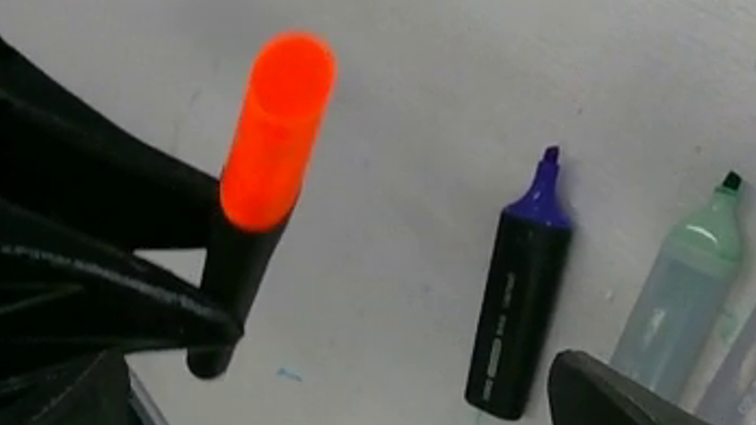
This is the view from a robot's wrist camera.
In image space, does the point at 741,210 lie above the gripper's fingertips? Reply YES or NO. YES
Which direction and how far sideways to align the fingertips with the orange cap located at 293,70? left by 0.3 in
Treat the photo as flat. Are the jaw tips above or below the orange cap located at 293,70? below
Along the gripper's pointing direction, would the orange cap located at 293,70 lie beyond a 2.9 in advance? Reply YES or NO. NO
